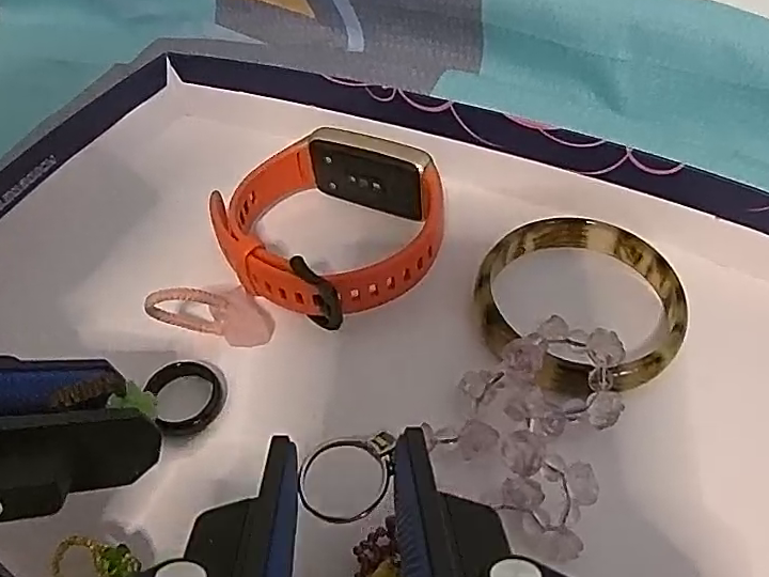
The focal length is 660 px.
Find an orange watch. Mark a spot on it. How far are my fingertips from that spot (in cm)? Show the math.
Where the fingertips would meet: at (346, 474), depth ≈ 12.9 cm
Orange watch: at (376, 174), depth ≈ 20.4 cm
Ahead = object depth − fingertip depth = 20.4 − 12.9 = 7.5 cm
Right of the fingertips ≈ 1.0 cm
Down from the fingertips ≈ -7.4 cm
Distance = √(ahead² + right² + down²) = √(7.5² + 1.0² + (-7.4)²) = 10.6 cm
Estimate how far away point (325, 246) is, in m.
0.208
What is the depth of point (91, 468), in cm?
12.1
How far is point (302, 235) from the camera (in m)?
0.212
